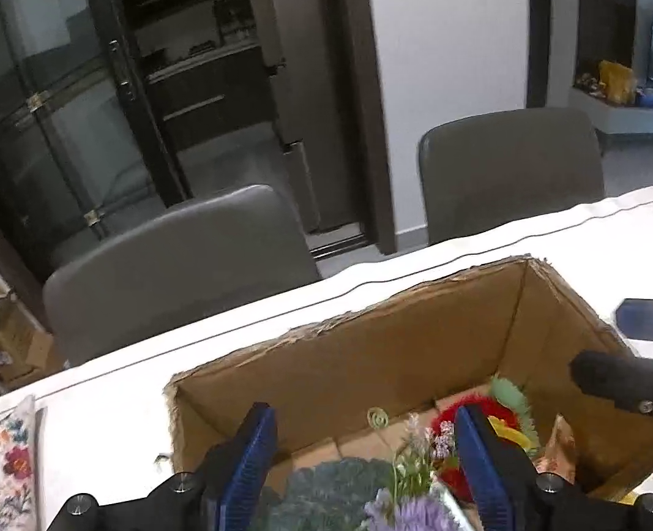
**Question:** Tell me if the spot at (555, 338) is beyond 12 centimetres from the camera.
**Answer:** yep

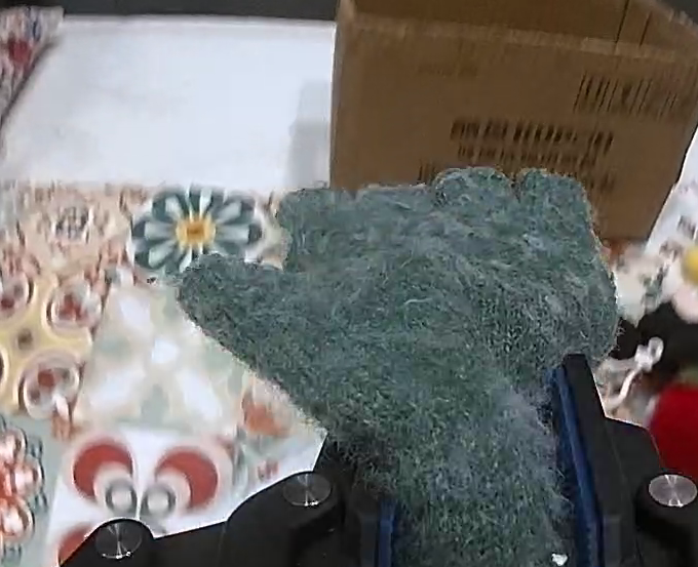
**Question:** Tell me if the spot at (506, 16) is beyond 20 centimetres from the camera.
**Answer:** yep

